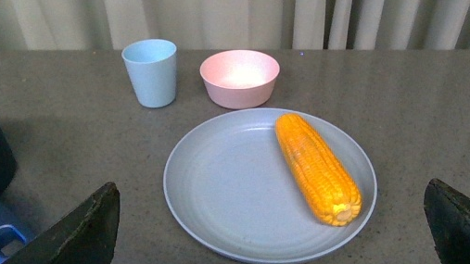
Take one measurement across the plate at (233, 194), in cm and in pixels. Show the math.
True size ≈ 21.8 cm
Opposite edges: (163, 186), (376, 186)
Size in the image = 376 − 163 = 213 px
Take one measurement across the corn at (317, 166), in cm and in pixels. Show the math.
True size ≈ 4.8 cm
Opposite edges: (296, 181), (335, 155)
Size in the image = √((335 − 296)² + (181 − 155)²) = 47 px
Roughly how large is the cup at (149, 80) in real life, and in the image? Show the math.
True size ≈ 10.2 cm
Opposite edges: (149, 39), (149, 106)
Size in the image = 106 − 39 = 67 px
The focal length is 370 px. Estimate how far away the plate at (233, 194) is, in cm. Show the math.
Depth = focal length × true size ÷ size in the image = 370 × 21.8 ÷ 213 = 37.9 cm
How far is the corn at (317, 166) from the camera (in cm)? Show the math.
Depth = focal length × true size ÷ size in the image = 370 × 4.8 ÷ 47 = 37.8 cm
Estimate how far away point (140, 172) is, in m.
0.437
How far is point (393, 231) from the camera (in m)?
0.363
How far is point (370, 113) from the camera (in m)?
0.533
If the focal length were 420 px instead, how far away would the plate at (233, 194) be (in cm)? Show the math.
Depth = focal length × true size ÷ size in the image = 420 × 21.8 ÷ 213 = 43.0 cm
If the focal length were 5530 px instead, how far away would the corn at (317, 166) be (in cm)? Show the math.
Depth = focal length × true size ÷ size in the image = 5530 × 4.8 ÷ 47 = 564.8 cm
